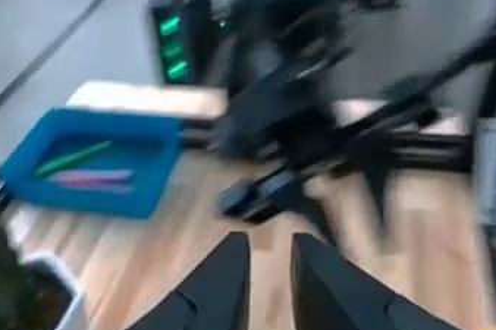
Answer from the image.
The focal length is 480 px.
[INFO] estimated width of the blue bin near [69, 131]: 268 mm
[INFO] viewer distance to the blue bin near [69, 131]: 889 mm
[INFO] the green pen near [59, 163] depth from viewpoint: 840 mm
